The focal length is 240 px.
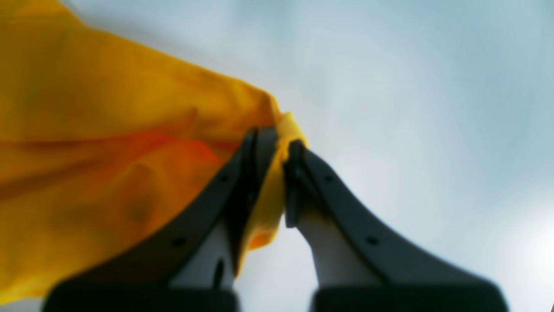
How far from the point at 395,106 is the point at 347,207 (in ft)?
0.556

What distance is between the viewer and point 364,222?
6.4cm

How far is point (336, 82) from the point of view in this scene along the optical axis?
199 mm

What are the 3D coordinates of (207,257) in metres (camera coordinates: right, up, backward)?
(-0.018, -0.027, -0.062)

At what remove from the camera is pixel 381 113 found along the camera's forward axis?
0.675 ft

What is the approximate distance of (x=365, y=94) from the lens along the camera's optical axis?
0.203 meters

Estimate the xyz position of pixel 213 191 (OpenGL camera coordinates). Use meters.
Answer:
(-0.021, -0.012, -0.078)

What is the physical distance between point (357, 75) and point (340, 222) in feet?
0.557

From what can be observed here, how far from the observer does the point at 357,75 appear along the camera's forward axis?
0.201 meters

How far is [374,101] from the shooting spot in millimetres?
204

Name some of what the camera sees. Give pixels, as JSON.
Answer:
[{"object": "T-shirt", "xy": [108, 151]}]

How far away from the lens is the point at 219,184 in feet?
0.268

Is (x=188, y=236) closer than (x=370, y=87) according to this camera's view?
Yes

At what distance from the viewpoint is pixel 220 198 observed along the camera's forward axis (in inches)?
2.94

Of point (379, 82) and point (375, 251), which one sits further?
point (379, 82)

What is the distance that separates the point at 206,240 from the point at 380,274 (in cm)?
4.1

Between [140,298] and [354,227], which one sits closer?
[140,298]
